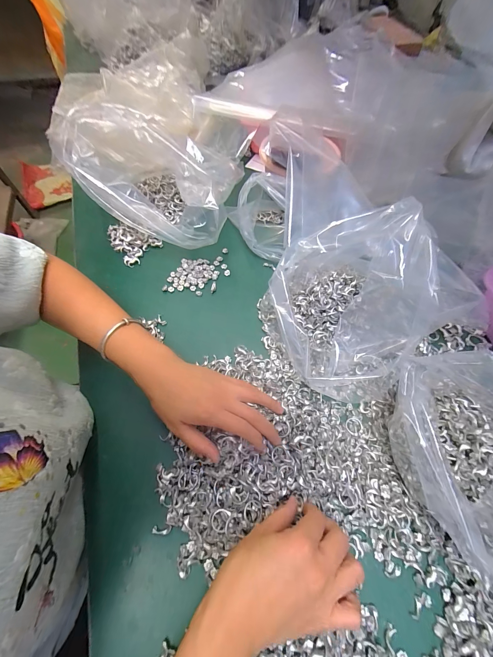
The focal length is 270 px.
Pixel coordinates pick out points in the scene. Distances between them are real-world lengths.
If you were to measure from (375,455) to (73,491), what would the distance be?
1.113 ft

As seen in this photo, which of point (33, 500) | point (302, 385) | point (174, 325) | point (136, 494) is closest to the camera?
point (33, 500)

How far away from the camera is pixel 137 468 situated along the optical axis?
309 millimetres

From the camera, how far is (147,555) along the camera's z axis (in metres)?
0.27

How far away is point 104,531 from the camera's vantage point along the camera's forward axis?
28.1 cm

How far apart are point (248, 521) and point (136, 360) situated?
0.20 m

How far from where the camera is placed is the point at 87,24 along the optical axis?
0.81m

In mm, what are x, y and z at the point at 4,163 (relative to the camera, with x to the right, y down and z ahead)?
(-1406, -959, 1563)

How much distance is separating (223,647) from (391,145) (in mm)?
682

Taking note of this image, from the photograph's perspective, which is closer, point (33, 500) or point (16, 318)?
point (33, 500)

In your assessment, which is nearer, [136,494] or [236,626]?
[236,626]

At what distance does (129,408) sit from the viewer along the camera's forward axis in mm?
338

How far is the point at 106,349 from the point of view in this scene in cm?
30.3

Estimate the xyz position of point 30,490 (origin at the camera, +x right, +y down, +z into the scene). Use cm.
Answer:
(-14.4, 10.9, 18.0)

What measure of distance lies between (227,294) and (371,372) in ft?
0.81

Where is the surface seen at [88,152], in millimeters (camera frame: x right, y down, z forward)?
(-216, -241, 368)

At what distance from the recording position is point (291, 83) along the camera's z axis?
58.1 centimetres

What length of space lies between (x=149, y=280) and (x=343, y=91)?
1.803ft

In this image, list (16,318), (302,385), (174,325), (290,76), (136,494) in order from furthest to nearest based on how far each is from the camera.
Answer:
(290,76), (174,325), (302,385), (136,494), (16,318)

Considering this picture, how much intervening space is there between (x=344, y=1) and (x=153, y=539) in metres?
1.53

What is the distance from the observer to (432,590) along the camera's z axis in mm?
271

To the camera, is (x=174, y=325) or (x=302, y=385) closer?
(x=302, y=385)

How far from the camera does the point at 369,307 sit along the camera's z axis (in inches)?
14.90
